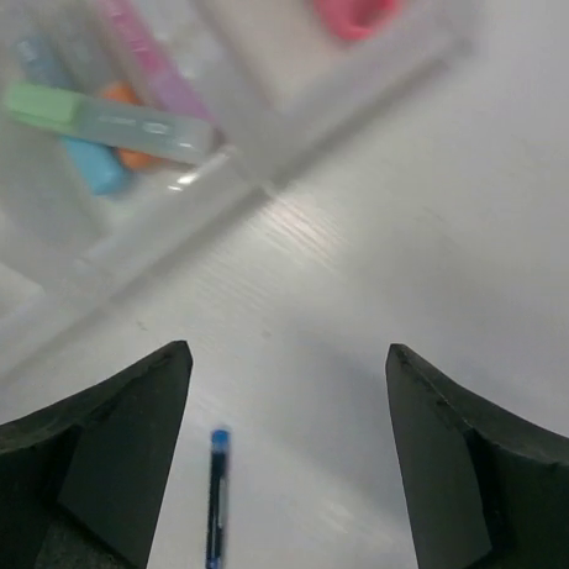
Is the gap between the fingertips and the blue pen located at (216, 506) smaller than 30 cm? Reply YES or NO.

YES

